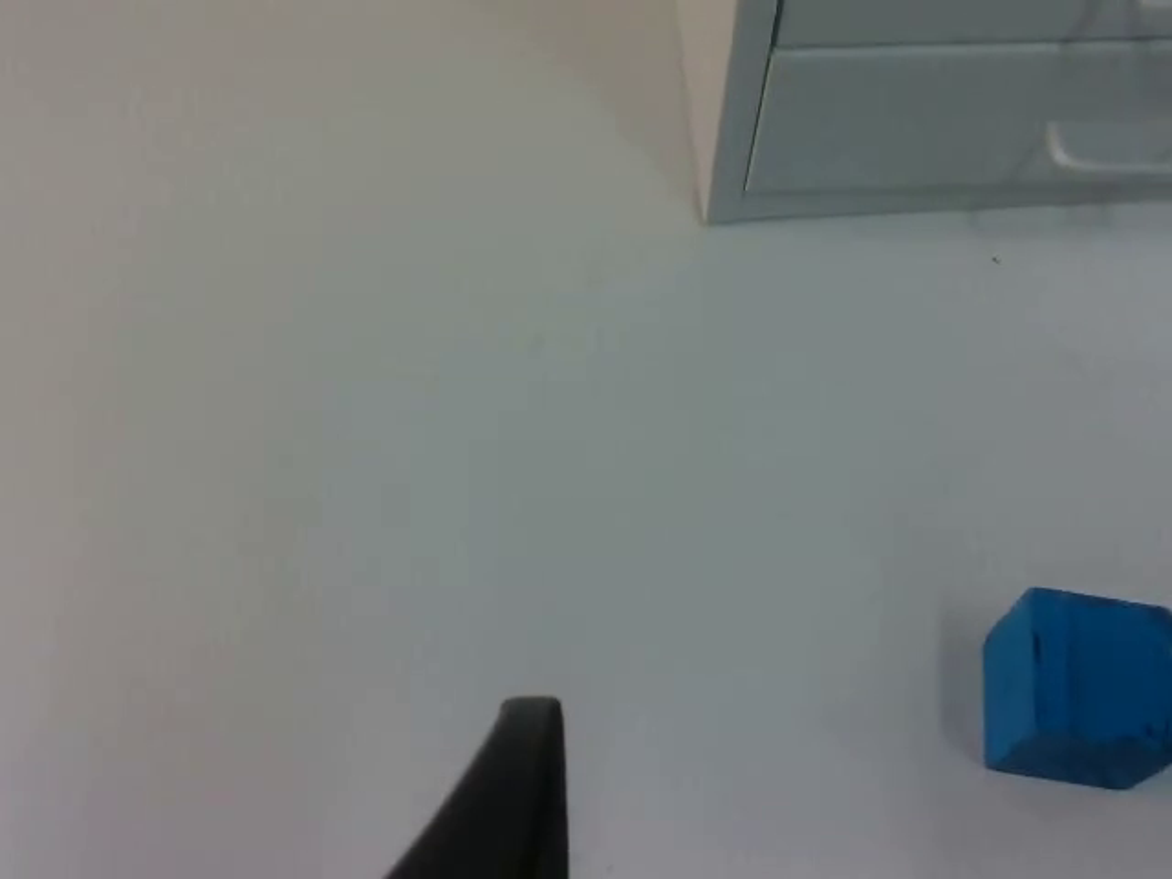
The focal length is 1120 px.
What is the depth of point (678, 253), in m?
0.510
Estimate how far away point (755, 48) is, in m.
0.433
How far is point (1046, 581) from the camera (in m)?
0.432
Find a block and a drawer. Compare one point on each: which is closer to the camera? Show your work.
Block: at (1075, 663), depth ≈ 36.3 cm
Drawer: at (922, 118), depth ≈ 47.1 cm
Depths: 36.3 < 47.1
Answer: block
